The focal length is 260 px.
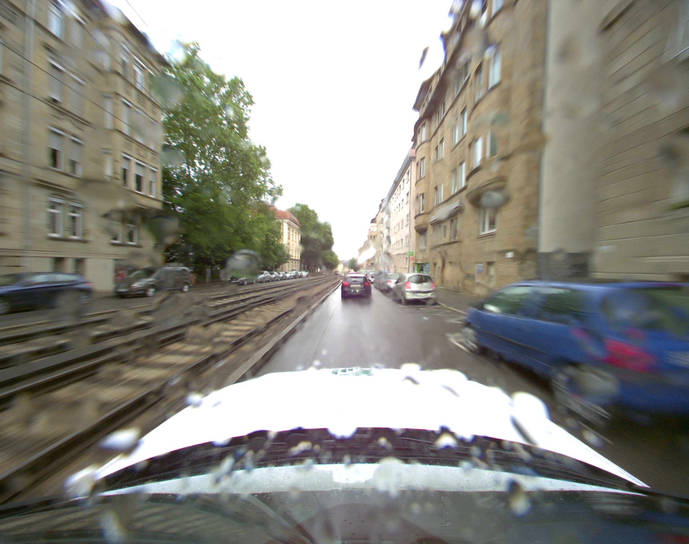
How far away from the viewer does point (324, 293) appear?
688 inches

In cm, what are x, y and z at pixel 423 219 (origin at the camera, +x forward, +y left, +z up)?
(2378, -689, 469)

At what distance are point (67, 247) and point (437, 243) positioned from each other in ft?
78.6

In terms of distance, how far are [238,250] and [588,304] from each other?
25.3 m

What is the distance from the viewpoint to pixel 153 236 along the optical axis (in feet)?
68.4

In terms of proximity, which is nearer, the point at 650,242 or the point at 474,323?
the point at 474,323

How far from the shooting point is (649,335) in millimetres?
2356

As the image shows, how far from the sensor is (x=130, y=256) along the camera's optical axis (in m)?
18.6

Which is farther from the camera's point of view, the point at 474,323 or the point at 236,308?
the point at 236,308

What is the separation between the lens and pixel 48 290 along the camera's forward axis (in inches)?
385

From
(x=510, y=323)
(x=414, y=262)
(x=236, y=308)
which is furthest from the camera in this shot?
(x=414, y=262)

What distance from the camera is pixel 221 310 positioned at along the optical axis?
9.05 m

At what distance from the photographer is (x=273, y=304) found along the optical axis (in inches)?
466

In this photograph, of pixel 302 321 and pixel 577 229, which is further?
pixel 577 229

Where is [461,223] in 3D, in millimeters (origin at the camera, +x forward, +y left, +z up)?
(16276, -7052, 2936)

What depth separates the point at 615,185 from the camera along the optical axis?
6.65 meters

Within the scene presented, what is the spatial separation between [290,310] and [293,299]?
4.88 m

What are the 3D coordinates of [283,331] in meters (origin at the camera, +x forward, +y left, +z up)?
(6.27, 1.61, -1.47)

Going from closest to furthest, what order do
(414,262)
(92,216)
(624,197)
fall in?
(624,197)
(92,216)
(414,262)

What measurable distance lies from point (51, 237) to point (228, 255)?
11.5m

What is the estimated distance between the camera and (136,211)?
1922 centimetres

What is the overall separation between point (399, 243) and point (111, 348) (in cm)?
3704

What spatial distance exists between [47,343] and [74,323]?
1.77 m
